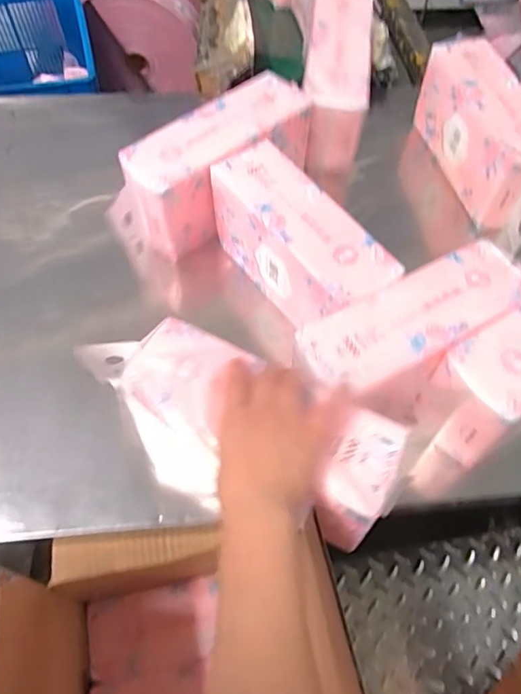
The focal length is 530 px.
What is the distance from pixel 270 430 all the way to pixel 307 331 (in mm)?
134

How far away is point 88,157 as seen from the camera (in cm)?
82.8

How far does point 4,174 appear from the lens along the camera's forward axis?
0.787 m

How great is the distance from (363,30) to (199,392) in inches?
23.16

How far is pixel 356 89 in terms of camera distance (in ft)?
2.295

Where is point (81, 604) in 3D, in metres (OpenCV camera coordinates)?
(-0.209, 0.302, 0.638)

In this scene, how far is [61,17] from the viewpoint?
5.428ft

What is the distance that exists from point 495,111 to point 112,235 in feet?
1.706

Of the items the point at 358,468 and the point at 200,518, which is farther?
the point at 200,518

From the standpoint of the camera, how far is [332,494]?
42.9cm

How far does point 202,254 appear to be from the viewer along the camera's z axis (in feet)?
2.439

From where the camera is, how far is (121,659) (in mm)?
628

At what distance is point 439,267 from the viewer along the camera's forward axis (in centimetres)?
54.6

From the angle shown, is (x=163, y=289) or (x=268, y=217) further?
(x=163, y=289)

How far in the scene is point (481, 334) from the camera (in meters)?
0.506

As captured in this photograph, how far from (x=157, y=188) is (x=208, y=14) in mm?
637

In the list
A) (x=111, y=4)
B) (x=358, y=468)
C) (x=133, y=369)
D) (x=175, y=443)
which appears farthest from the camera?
(x=111, y=4)

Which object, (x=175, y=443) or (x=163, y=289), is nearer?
(x=175, y=443)

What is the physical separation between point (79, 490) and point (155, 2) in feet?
5.414

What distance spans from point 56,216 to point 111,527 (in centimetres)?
47.7

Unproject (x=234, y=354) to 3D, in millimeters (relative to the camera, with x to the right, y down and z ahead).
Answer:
(-24, 7, 493)

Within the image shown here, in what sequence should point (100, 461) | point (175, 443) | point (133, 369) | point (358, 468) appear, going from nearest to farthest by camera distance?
point (358, 468) < point (133, 369) < point (100, 461) < point (175, 443)

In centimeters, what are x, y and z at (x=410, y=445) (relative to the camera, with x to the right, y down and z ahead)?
(16.9, 11.0, 59.0)
